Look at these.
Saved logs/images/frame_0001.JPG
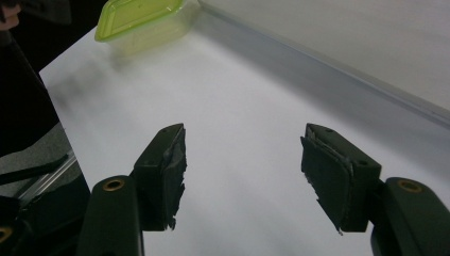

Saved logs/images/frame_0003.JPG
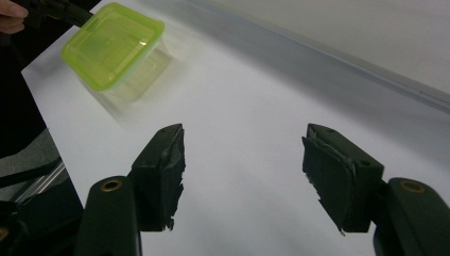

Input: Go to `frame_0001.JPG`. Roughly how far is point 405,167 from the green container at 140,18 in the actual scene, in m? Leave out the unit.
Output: 0.371
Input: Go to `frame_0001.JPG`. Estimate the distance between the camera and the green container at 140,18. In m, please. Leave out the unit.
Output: 0.344
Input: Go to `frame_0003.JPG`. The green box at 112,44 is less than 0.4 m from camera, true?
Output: Yes
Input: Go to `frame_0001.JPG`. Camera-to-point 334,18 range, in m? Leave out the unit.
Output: 0.265
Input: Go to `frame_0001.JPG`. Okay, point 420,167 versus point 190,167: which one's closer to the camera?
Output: point 420,167
